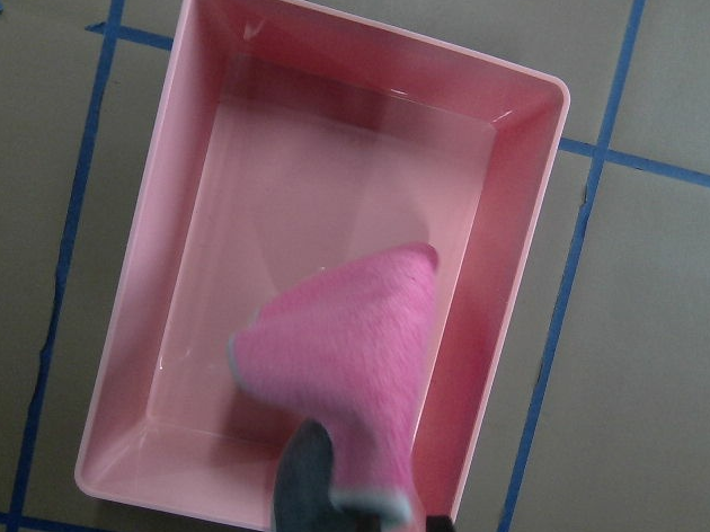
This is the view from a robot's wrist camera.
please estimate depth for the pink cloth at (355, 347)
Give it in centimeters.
It's roughly 26.0 cm from the lens.

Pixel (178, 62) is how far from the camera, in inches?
Approximately 12.2 in.

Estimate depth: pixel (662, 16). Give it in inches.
That's 17.1 in.

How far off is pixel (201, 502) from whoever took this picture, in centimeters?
Roughly 34.9 cm.

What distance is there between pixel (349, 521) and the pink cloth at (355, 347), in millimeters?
They're about 78 mm apart.

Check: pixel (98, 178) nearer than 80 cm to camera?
yes

